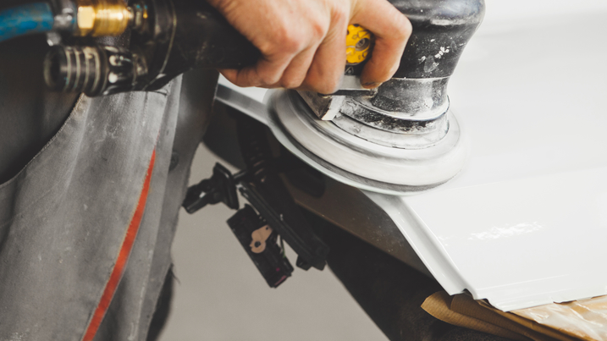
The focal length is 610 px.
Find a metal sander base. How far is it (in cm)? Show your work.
Pixel: (361, 151)
Opposite edges: (270, 126), (456, 173)
Size in pixels = sqrt((456 - 270)^2 + (173 - 126)^2) = 192 px
Physical size: about 16.4 cm
Depth = focal length * physical size / size in pixels = 610 * 16.4 / 192 = 52.1 cm
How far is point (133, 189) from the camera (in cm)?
50.7
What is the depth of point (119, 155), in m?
0.503
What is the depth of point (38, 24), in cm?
34.0
